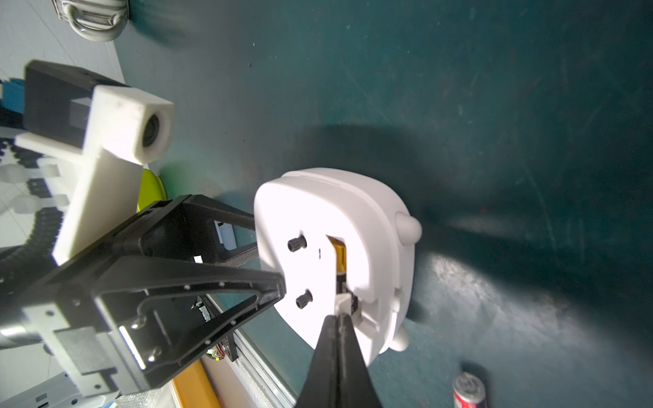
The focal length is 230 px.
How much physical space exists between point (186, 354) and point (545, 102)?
193 millimetres

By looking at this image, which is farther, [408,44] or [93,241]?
[93,241]

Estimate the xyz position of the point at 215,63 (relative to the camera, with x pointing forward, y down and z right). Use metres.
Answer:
(0.212, -0.118, -0.107)

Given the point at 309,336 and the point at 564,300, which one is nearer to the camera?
the point at 564,300

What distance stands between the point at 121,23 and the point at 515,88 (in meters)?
0.47

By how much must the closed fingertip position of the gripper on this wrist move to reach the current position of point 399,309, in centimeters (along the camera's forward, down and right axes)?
(1.3, -0.3, 3.2)

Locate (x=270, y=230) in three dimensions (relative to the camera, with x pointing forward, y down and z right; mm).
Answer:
(136, 16, -35)

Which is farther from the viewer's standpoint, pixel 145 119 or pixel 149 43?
pixel 149 43

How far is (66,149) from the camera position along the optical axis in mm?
117

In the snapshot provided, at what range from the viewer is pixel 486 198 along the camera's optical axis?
0.09 meters

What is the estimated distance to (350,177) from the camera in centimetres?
12.0

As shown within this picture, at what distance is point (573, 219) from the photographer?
2.97 inches

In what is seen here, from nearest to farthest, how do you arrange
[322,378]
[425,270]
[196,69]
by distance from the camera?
[322,378] → [425,270] → [196,69]

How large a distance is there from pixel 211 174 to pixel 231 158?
0.06m

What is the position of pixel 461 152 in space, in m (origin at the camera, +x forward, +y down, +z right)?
(0.093, -0.018, 0.053)

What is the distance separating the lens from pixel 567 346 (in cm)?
8.5

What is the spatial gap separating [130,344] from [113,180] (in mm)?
82

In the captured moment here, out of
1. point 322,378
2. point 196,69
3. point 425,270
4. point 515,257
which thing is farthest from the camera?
point 196,69

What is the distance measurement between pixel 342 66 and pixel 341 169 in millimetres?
51

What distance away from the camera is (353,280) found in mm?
101

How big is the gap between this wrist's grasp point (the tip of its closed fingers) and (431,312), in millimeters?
57

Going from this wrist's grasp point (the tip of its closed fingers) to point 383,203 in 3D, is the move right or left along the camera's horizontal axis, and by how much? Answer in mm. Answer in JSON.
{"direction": "right", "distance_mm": 24}

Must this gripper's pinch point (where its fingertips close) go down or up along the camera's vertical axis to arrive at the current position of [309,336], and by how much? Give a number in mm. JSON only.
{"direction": "down", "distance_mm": 23}

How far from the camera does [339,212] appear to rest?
98 mm

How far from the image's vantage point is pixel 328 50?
12.4 cm

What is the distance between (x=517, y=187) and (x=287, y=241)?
10.5cm

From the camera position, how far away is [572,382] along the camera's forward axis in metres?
0.09
